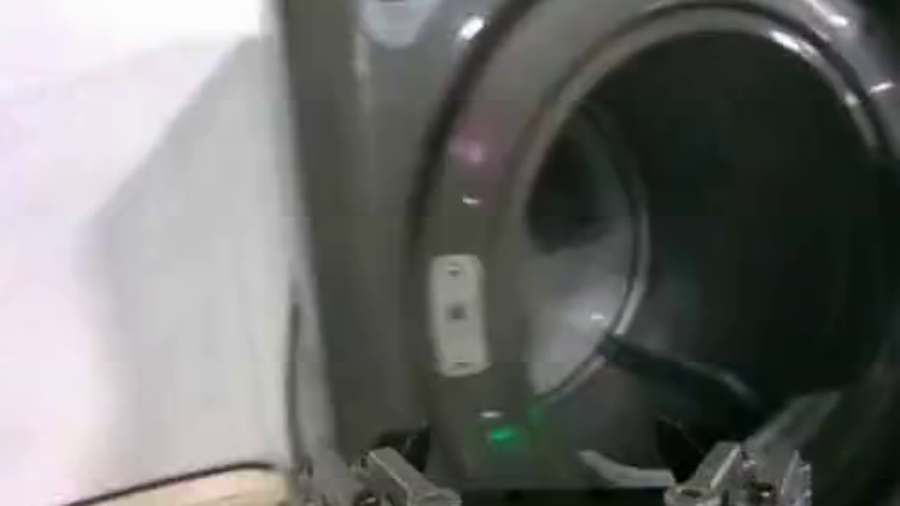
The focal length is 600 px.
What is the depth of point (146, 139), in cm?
103.9
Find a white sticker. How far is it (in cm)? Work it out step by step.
Pixel: (454, 273)
Opposite edges: (453, 254), (462, 376)
Apparent span = √((462 − 453)² + (376 − 254)²) = 122 px
Real span ≈ 8.9 cm
Depth = focal length × real span ÷ apparent span = 600 × 8.9 ÷ 122 = 43.8 cm
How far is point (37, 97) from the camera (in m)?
0.96
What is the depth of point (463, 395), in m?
0.44
